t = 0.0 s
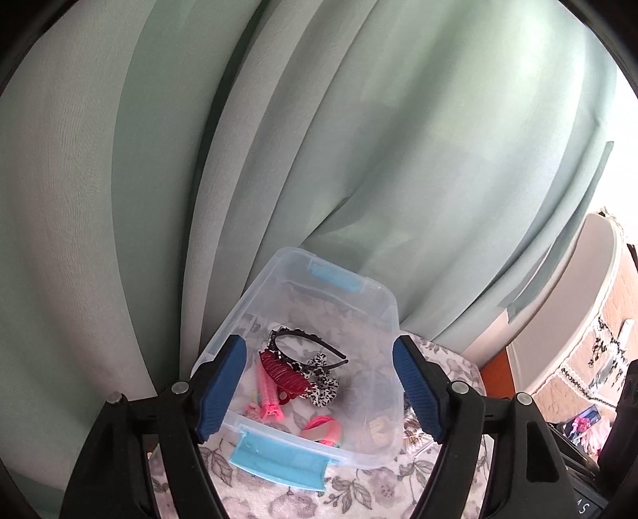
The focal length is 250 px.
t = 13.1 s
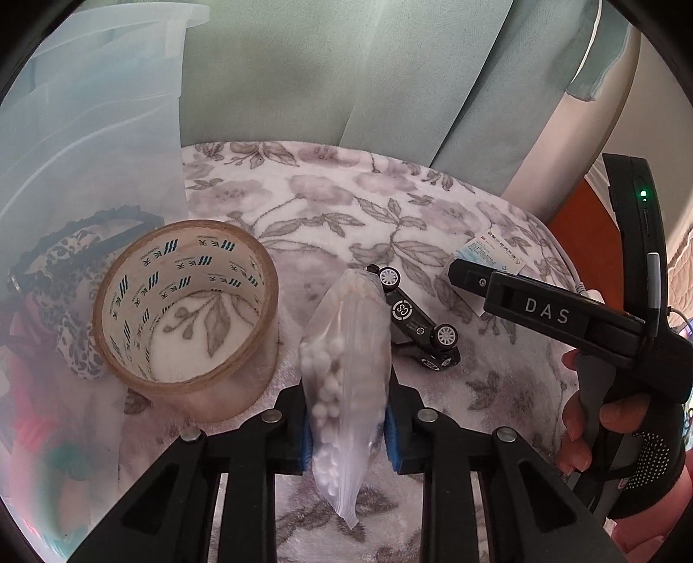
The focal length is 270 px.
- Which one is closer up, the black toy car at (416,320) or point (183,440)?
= point (183,440)
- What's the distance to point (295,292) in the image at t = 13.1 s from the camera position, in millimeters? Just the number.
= 180
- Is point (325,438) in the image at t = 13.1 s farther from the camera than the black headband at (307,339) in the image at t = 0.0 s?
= no
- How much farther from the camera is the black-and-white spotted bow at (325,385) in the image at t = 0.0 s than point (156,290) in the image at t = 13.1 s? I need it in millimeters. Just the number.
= 241
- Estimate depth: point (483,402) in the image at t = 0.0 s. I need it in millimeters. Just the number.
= 59
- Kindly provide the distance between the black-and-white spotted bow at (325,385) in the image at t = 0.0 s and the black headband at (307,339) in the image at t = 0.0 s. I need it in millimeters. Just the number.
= 124
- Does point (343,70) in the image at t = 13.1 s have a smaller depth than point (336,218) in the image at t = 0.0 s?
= yes
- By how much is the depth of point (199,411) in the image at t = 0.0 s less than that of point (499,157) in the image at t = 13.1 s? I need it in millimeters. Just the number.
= 229
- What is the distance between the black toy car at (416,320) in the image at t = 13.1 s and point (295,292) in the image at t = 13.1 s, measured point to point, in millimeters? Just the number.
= 84
